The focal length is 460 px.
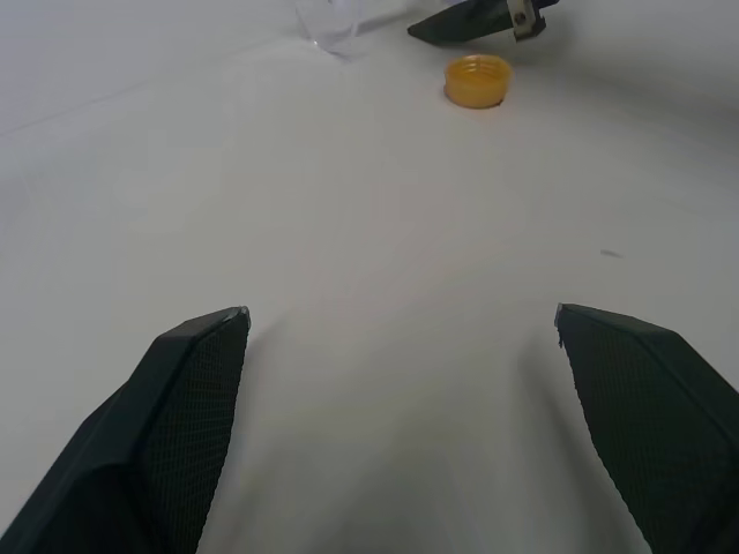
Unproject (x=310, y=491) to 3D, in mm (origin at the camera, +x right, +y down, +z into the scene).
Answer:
(-13, 46, 98)

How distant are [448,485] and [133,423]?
7.0cm

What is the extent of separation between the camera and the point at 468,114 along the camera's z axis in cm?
21.1

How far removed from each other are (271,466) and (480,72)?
0.647 ft

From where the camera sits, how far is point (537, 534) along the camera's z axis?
0.092 metres

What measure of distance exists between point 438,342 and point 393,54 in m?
0.191

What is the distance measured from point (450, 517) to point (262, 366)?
0.187 feet

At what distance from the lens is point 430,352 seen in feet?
0.406

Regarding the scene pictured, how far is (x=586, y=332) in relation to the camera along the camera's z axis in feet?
0.299

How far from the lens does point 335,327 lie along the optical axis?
0.130 meters

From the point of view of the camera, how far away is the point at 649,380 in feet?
0.232

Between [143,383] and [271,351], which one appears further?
[271,351]

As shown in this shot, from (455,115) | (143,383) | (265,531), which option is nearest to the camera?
(143,383)

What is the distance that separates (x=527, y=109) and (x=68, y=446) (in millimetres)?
218

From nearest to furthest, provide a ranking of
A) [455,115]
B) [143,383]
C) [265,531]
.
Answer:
[143,383] → [265,531] → [455,115]

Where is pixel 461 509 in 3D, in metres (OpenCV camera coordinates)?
(0.020, 0.050, 0.098)

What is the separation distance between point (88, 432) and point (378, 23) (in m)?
0.286

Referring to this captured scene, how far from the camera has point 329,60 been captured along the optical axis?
0.248m

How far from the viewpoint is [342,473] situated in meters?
0.102

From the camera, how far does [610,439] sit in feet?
0.263

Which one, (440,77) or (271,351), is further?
(440,77)

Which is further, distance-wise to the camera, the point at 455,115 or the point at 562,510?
the point at 455,115

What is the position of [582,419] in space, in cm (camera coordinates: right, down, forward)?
(5.1, 3.4, 10.8)
